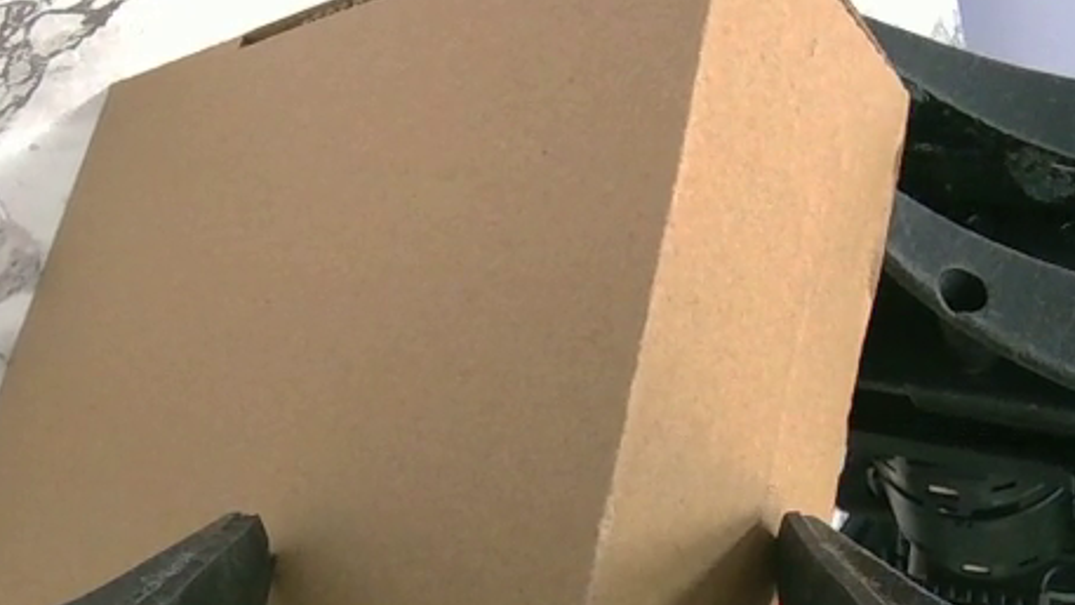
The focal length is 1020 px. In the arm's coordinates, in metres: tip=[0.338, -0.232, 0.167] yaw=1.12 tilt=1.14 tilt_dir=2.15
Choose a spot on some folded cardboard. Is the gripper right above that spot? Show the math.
Folded cardboard: pixel (455, 373)
Spot straight below the gripper: (517, 536)
Offset right in the image ≈ -0.014 m
Offset up in the image ≈ 0.023 m
Image right, in the arm's axes = (cos(yaw), sin(yaw)) = (cos(1.12), sin(1.12)) = (0.436, 0.900)
Image up, in the arm's axes = (-sin(yaw), cos(yaw)) = (-0.900, 0.436)
Move = offset right × image right + offset up × image up = -0.014 × (0.436, 0.900) + 0.023 × (-0.900, 0.436) = (-0.027, -0.003) m
Goal = tip + move = (0.338, -0.232) + (-0.027, -0.003) = (0.311, -0.235) m
Distance to move = √((-0.027)² + (-0.003)²) = 0.027 m
Lined up (within 0.02 m)? 0.027 ≥ 0.02, so no
